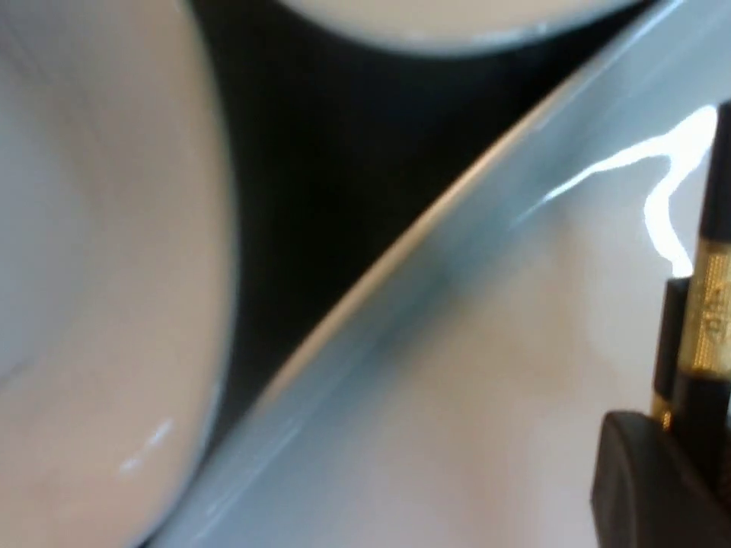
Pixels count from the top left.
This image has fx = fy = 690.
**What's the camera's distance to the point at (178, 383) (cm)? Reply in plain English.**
Along the camera's viewing axis, the point at (178, 383) is 12.6cm out.

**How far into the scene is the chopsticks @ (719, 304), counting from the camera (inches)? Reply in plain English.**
The camera sees the chopsticks @ (719, 304) at a depth of 3.6in.

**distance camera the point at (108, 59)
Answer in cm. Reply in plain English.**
The point at (108, 59) appears at a camera distance of 11.7cm.

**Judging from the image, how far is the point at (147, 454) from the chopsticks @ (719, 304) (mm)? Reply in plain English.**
Measured in 3D, the distance from the point at (147, 454) to the chopsticks @ (719, 304) is 100mm.

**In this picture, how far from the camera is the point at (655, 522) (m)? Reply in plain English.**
The z-distance from the camera to the point at (655, 522) is 0.080m.

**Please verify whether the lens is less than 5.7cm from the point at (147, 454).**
no

